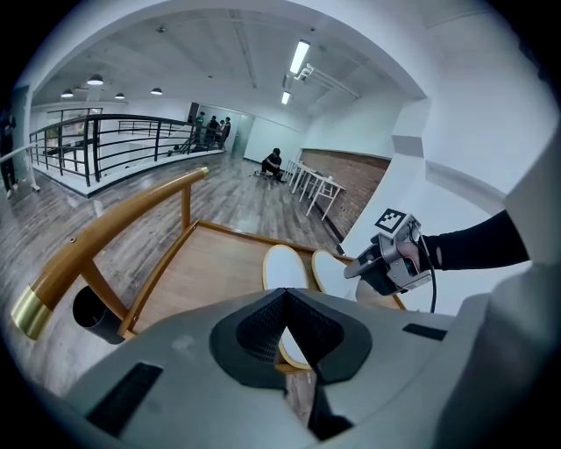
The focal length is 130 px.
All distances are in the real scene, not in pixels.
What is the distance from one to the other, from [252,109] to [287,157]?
2.455m

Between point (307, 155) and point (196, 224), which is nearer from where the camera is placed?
point (196, 224)

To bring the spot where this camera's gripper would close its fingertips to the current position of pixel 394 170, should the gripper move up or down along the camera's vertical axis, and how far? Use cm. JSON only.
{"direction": "up", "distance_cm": 64.7}

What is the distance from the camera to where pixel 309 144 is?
4283mm

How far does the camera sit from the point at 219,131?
4368mm

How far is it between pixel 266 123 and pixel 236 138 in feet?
4.479

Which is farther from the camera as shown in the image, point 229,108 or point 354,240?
point 229,108

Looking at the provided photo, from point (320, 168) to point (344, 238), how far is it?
2.232 meters

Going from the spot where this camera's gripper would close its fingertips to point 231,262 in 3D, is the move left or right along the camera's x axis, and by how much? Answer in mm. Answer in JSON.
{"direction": "left", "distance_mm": 119}

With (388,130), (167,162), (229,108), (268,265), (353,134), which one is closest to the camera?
(268,265)

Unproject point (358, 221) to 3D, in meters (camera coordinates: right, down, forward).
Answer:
(0.956, -0.037, 1.559)

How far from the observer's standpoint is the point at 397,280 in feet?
0.576

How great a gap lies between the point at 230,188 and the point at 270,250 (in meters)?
2.346

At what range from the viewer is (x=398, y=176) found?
3.640 feet

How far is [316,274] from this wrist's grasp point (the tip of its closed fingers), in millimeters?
223

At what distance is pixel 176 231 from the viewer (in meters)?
1.051

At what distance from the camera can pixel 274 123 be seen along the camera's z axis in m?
4.549

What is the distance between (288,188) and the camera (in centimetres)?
385.0

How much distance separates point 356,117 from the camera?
6.654 ft

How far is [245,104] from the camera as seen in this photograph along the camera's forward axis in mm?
4057

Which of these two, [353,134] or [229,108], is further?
[229,108]

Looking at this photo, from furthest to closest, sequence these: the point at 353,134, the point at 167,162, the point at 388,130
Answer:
the point at 167,162, the point at 353,134, the point at 388,130

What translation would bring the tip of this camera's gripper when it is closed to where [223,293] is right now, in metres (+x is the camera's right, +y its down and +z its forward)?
(-0.112, 0.067, 0.096)

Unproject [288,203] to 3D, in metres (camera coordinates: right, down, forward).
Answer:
(0.111, -0.448, 2.764)

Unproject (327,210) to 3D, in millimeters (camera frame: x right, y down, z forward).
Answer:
(843, -275, 2482)

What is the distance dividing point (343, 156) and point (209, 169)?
10.170 ft

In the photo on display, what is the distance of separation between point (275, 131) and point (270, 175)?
2.132m
